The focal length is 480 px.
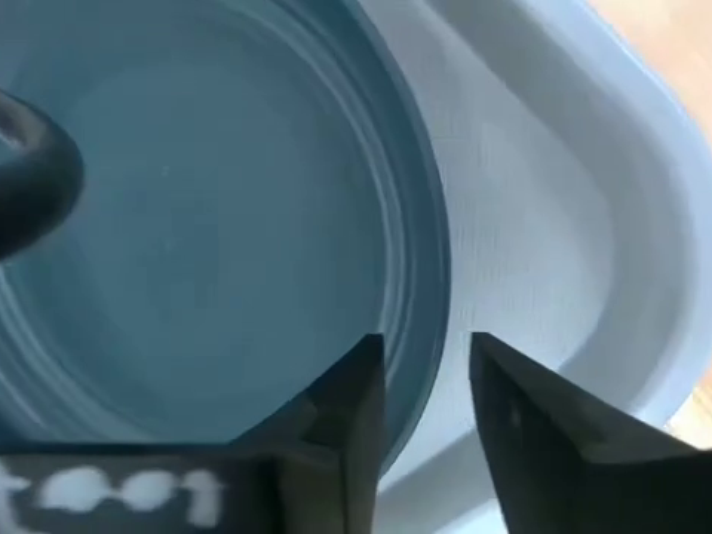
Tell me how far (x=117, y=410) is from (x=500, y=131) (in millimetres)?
164

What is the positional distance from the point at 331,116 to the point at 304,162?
0.052ft

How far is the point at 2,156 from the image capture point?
0.168 meters

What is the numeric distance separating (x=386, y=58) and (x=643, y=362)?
0.346ft

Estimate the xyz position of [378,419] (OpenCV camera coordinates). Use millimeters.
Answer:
(4, 28, 90)

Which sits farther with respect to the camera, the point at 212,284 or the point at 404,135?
the point at 212,284

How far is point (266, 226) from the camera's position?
154 millimetres

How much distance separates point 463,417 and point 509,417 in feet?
0.238

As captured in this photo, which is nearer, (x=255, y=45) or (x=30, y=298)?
(x=255, y=45)

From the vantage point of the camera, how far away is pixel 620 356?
0.124 meters

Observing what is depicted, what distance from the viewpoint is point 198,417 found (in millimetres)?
174

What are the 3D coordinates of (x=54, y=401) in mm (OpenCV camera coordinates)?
(-110, 49, 181)

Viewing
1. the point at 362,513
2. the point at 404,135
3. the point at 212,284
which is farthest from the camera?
the point at 212,284

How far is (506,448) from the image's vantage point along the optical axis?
3.17 inches

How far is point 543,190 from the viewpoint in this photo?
12.7 centimetres

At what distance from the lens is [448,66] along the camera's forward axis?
12.8cm

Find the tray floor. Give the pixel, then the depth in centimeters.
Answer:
(561, 267), 12.9 centimeters

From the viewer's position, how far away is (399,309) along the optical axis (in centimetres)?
14.4
